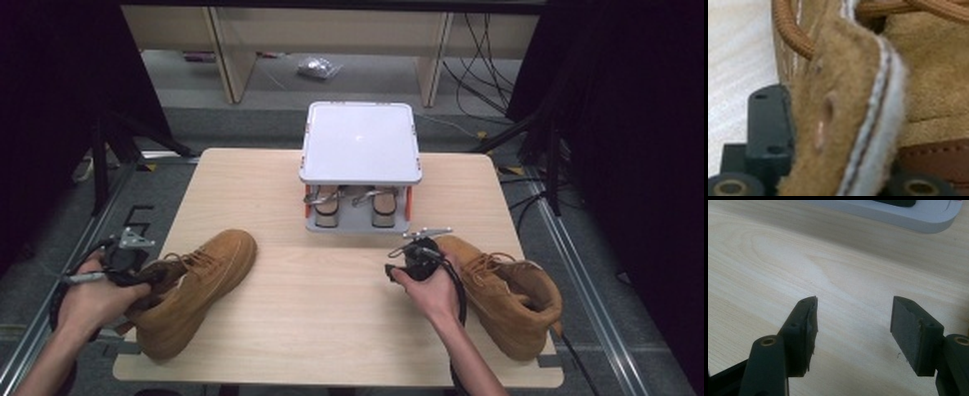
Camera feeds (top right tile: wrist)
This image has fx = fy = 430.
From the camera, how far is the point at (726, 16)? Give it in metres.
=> 0.217
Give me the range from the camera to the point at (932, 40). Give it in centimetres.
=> 15.2
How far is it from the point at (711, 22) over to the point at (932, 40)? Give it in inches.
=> 4.7
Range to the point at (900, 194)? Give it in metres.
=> 0.075
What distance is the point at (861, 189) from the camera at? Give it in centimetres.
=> 6.4
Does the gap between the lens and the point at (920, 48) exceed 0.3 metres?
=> No
